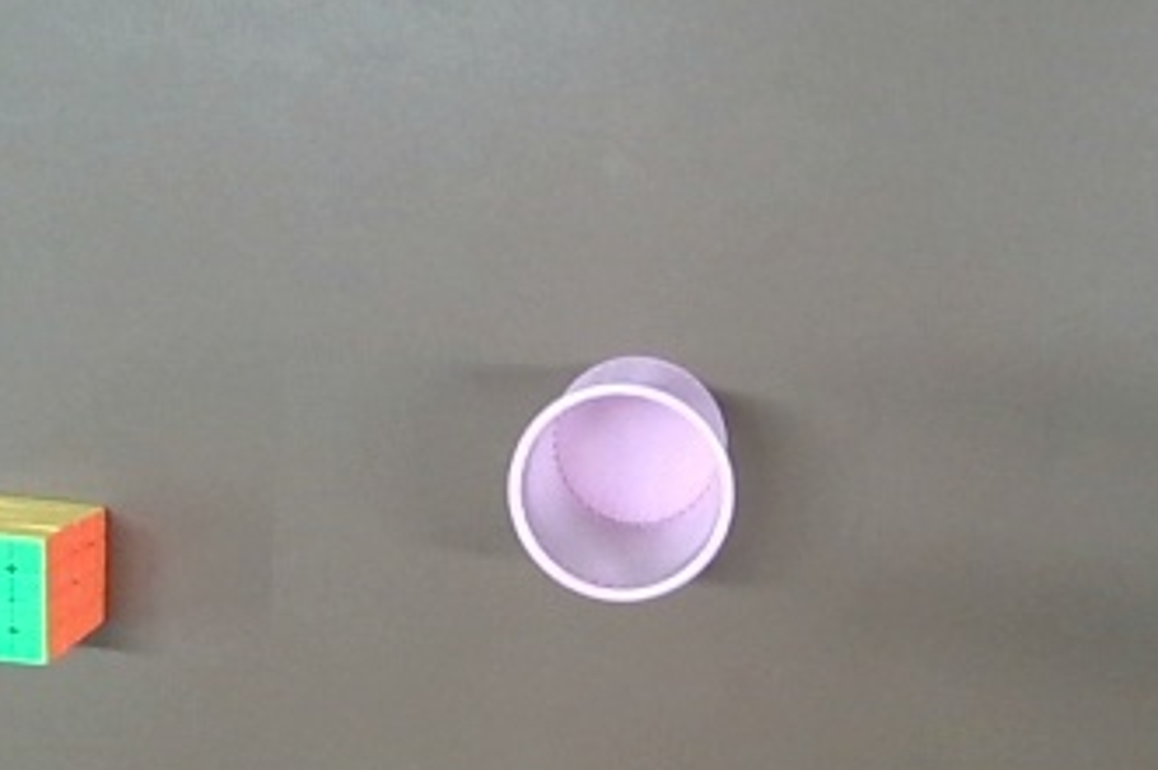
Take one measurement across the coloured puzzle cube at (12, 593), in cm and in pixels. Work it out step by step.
Physical span ≈ 7.6 cm
Opposite edges: (12, 498), (12, 659)
Span in pixels = 659 − 498 = 161 px
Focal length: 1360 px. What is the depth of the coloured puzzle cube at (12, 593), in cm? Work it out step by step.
Depth = focal length × physical span / span in pixels = 1360 × 7.6 / 161 = 64.2 cm
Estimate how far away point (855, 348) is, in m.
0.622
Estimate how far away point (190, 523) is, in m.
0.652
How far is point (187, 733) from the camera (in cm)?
67.3
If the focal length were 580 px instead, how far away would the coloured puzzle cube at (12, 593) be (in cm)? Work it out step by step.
Depth = focal length × physical span / span in pixels = 580 × 7.6 / 161 = 27.4 cm
